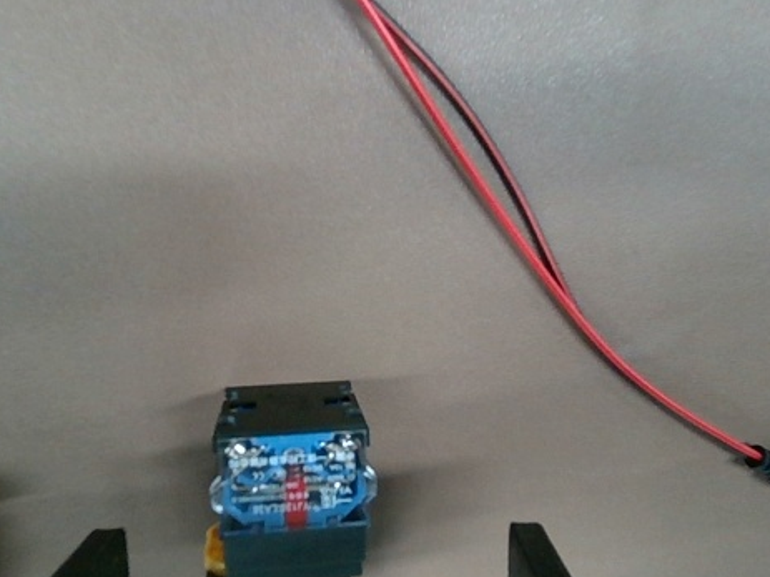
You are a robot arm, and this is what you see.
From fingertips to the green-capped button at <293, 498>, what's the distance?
roughly 2.6 cm

